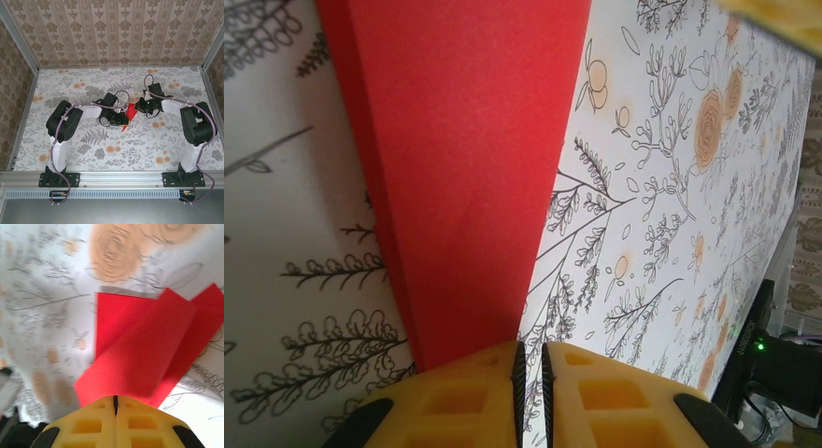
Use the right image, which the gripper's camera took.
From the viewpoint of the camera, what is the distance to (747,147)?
0.25m

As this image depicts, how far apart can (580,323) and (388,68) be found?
97 millimetres

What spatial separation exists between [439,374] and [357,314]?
0.068ft

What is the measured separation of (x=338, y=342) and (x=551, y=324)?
63 millimetres

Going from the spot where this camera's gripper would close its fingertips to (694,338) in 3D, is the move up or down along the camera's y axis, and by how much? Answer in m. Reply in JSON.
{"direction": "down", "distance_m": 0.041}

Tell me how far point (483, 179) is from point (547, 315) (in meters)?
0.05

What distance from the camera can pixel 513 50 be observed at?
6.9 centimetres

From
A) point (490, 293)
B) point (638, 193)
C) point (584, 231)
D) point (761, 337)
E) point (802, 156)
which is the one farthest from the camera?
point (802, 156)

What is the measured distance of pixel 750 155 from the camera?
260 millimetres

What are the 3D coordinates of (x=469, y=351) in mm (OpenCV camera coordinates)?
(-12, 28, 81)

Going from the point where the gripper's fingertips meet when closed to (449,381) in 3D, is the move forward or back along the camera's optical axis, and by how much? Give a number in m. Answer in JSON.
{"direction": "back", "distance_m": 0.023}

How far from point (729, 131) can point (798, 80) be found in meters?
0.22

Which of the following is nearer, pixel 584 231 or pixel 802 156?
pixel 584 231

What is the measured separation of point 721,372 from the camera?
1.116 feet

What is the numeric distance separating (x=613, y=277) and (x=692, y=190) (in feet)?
0.26

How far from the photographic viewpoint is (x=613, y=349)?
0.483 ft

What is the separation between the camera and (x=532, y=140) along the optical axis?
0.259 feet

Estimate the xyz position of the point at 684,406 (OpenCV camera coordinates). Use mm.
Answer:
(26, 30, 60)

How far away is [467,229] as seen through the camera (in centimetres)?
7.2

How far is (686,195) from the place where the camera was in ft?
0.58

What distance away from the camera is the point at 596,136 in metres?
0.11

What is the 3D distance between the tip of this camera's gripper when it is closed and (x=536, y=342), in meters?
0.01

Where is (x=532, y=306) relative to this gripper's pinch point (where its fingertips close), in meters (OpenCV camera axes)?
(0.000, -0.012, 0.008)

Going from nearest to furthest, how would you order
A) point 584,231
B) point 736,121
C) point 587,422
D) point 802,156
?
point 587,422 → point 584,231 → point 736,121 → point 802,156

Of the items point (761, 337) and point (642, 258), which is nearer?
point (642, 258)

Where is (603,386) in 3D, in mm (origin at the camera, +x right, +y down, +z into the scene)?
(15, 31, 70)

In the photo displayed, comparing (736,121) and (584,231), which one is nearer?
(584,231)
